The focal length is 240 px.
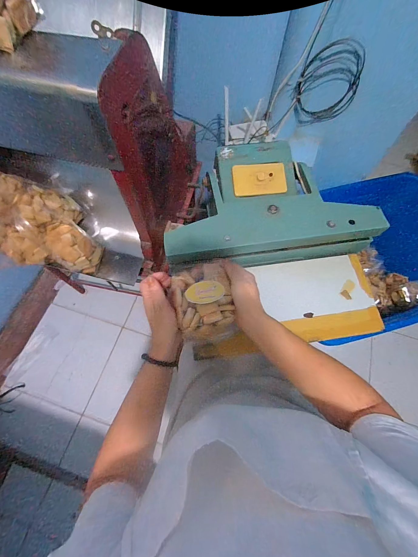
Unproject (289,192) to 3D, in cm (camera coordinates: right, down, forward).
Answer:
(18.8, -20.0, 56.0)

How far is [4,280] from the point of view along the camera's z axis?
3.868 feet

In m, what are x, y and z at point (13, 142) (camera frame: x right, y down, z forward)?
(-0.519, -0.362, 0.637)

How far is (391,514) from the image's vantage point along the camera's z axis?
18.2 centimetres

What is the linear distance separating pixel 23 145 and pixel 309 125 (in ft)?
2.941

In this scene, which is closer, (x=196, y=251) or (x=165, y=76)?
(x=196, y=251)

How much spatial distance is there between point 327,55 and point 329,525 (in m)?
0.974

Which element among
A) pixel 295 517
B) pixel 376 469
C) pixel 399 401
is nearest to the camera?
pixel 295 517

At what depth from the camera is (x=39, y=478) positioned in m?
0.895

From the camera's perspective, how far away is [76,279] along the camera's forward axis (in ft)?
3.770

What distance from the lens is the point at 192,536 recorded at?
18.6 cm

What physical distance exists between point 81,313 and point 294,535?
4.114 feet

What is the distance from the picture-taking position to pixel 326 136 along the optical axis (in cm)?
85.1

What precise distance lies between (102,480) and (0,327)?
1.221 m

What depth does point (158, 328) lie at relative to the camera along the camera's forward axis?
390mm

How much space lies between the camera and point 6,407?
101.3 centimetres

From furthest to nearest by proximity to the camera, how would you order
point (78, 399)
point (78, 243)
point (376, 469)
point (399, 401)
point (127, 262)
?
point (399, 401)
point (78, 399)
point (127, 262)
point (78, 243)
point (376, 469)

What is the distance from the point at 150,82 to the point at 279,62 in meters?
0.530

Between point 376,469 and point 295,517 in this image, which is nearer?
point 295,517

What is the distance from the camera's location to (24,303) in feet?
4.142

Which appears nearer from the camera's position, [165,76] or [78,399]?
[165,76]

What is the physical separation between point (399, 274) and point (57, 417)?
1613mm

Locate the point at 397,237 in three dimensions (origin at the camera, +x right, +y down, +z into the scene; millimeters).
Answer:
(853, -188, 1090)
